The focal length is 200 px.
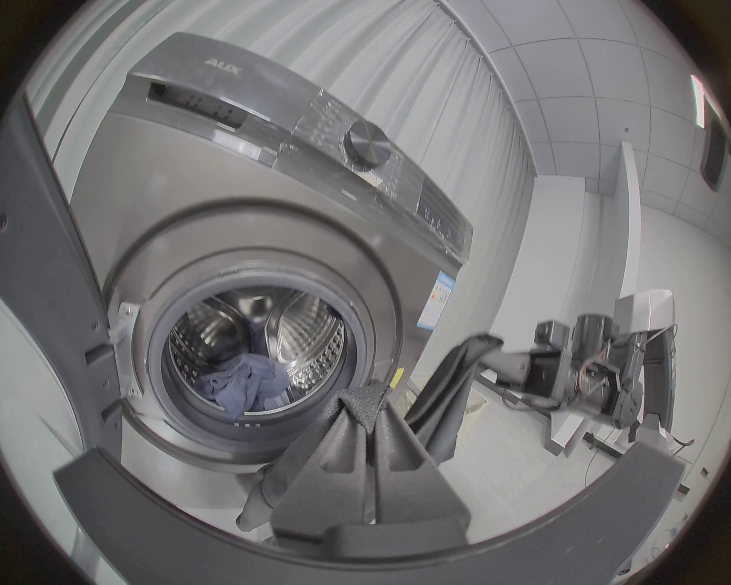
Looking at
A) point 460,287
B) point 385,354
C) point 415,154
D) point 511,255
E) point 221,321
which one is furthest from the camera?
point 511,255

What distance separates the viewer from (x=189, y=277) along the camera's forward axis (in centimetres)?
15.9

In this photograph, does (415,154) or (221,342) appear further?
(415,154)

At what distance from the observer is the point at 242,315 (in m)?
0.45

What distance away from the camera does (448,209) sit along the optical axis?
0.31m

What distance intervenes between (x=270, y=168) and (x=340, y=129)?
91mm

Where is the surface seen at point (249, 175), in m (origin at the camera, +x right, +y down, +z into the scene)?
(-0.110, -0.112, 0.154)

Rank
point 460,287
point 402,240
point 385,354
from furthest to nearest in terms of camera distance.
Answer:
point 460,287, point 385,354, point 402,240

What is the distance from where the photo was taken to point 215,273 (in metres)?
0.17

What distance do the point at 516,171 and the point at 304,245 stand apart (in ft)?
8.33

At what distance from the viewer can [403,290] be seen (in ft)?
1.01

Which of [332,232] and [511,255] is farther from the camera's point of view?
[511,255]

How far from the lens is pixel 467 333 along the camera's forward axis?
1.81 metres

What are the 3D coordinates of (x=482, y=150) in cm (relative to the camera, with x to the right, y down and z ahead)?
(90.4, -109.0, 117.6)

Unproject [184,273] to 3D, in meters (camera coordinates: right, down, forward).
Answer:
(-0.184, -0.019, 0.157)

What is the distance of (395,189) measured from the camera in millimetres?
236

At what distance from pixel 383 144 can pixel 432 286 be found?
23.9 centimetres

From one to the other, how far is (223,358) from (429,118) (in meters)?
1.44

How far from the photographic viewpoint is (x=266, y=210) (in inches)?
7.15

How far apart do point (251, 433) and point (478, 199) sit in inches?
68.33

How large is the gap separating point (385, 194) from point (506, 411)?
232.3 centimetres

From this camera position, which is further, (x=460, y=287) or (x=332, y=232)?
(x=460, y=287)

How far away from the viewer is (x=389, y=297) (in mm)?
305
